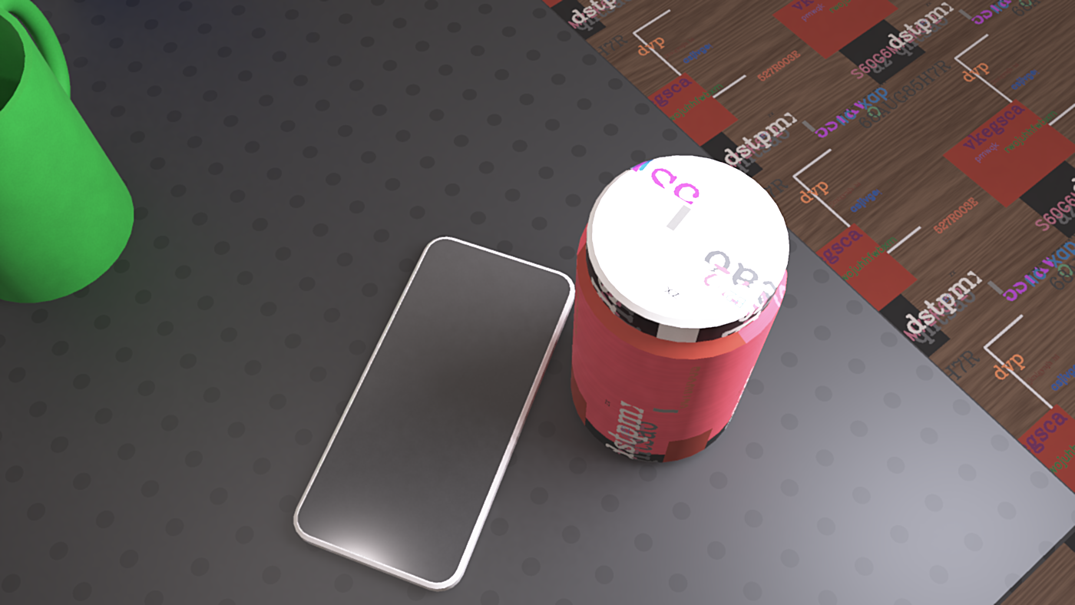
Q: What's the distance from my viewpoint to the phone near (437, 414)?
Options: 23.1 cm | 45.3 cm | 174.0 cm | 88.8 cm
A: 45.3 cm
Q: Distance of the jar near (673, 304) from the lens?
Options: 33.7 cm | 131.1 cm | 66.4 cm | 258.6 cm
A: 33.7 cm
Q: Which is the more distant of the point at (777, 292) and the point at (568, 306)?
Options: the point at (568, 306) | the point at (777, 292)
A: the point at (568, 306)
